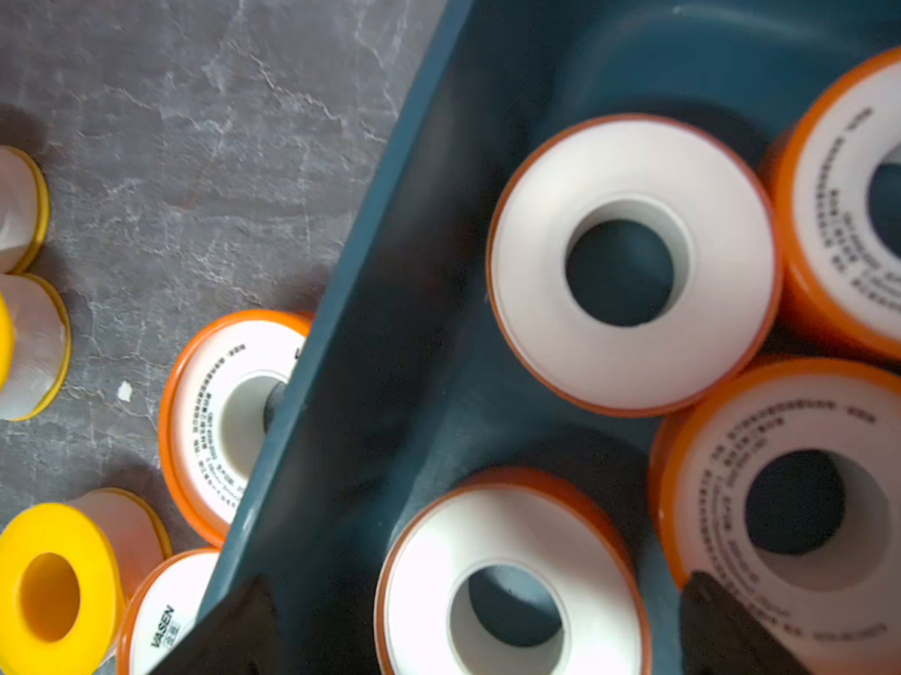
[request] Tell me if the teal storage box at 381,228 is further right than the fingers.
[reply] no
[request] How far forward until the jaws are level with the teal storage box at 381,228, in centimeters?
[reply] 4.0 cm from the fingertips.
